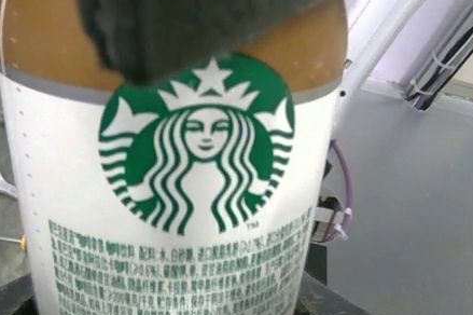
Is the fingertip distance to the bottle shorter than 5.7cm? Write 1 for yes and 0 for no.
0
